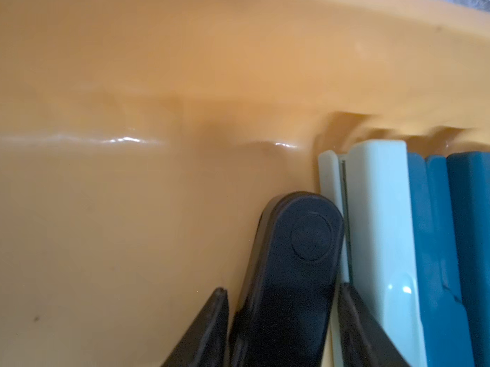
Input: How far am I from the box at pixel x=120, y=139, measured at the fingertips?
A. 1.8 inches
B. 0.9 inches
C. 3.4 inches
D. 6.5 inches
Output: C
